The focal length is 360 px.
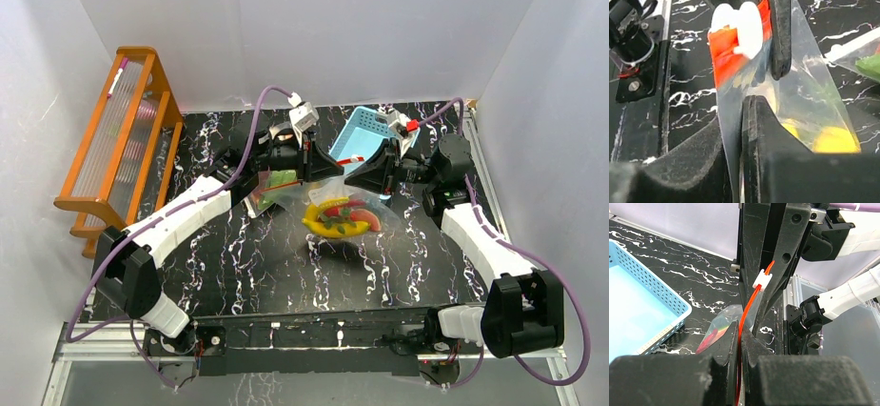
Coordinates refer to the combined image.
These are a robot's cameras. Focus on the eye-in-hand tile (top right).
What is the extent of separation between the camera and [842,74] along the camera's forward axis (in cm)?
49.2

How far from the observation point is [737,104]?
0.389 feet

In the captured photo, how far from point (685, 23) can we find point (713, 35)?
0.583 m

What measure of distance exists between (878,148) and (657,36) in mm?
439

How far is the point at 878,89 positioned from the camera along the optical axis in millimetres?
462

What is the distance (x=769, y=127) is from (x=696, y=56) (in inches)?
20.38

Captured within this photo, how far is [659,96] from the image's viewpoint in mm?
579

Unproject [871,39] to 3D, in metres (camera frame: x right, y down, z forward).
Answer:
(0.165, -0.080, 0.449)

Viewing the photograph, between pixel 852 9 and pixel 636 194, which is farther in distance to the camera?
pixel 852 9

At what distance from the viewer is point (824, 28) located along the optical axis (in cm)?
55.2

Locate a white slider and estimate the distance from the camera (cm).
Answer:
(740,28), 11.8 cm

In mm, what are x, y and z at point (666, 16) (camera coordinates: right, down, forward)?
(-154, -168, 702)

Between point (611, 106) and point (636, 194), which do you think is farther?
point (611, 106)

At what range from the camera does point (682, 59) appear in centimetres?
61.5

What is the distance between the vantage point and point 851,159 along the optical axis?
3.5cm

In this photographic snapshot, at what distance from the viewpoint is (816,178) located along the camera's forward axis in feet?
0.115

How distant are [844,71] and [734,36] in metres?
0.404
